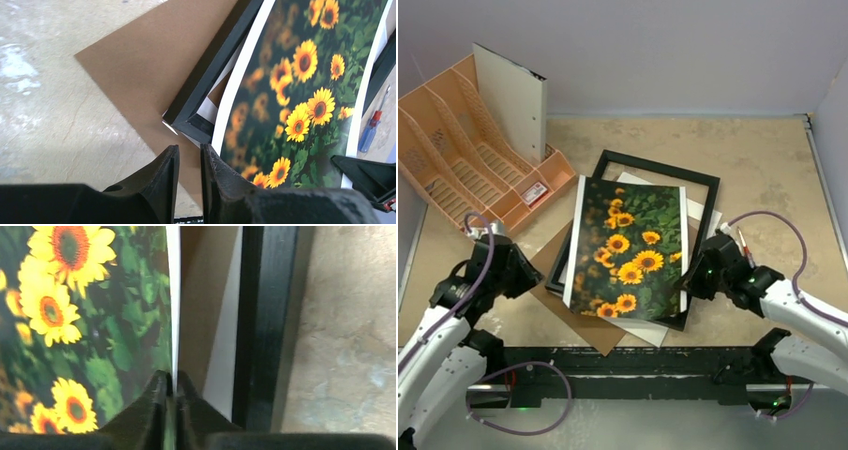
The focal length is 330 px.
<question>Which is farther from the spot the photo was taken from, the spot at <369, 272> or the spot at <310, 396>? Tell me briefly.</question>
<answer>The spot at <310, 396> is farther.</answer>
<question>Measure the straight-line distance from the frame rail at <270, 285> to the spot at <151, 233>. Tell me briefly.</question>
<answer>Best guess: 5.6 centimeters.</answer>
<question>What's the camera's distance to the spot at <151, 233>? Tell me briefly.</question>
<answer>Its depth is about 14.2 centimeters.</answer>
<question>For the log: distance between the spot at <369, 272> and the spot at <78, 277>? Tell me briefly.</question>
<answer>Around 14.2 centimeters, point to point.</answer>
<question>Given the spot at <359, 323> and the spot at <78, 277>, return the one farther from the camera. Tell me briefly.</question>
<answer>The spot at <78, 277> is the more distant one.</answer>
<question>The spot at <358, 302> — depth? Tell me briefly.</question>
<answer>Its depth is about 13.2 centimeters.</answer>
